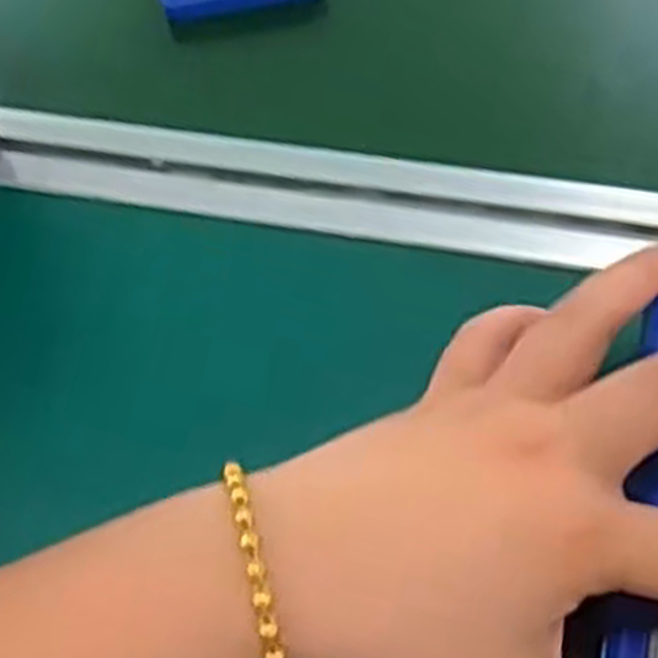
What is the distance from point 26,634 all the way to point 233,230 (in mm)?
219

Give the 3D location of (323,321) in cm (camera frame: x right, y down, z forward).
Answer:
(-0.2, -0.3, 47.4)

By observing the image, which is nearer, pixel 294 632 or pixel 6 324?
pixel 294 632

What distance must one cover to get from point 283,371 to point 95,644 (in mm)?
184

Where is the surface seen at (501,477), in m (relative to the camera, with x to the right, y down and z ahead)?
(0.048, 0.041, 0.314)

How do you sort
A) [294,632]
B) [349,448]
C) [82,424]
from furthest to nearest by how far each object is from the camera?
[82,424], [349,448], [294,632]

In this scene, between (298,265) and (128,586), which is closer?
(128,586)

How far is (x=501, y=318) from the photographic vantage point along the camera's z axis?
360 mm

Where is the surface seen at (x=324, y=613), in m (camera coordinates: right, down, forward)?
(-0.001, 0.074, 0.299)

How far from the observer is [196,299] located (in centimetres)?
47.6

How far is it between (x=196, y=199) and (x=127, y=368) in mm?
79

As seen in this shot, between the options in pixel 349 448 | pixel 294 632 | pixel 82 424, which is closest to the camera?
pixel 294 632

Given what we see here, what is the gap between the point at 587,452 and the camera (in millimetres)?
319

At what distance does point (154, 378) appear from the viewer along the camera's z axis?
18.28 inches

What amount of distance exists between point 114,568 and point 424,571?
3.34 inches

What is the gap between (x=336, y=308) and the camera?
1.555ft

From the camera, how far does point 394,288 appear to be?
474 mm

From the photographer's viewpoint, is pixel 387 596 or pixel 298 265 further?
pixel 298 265

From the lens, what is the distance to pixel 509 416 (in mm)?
329

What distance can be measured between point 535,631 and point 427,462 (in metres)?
0.054

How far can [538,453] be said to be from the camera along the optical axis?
0.317 meters

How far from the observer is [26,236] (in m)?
0.471

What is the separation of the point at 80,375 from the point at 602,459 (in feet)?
0.742
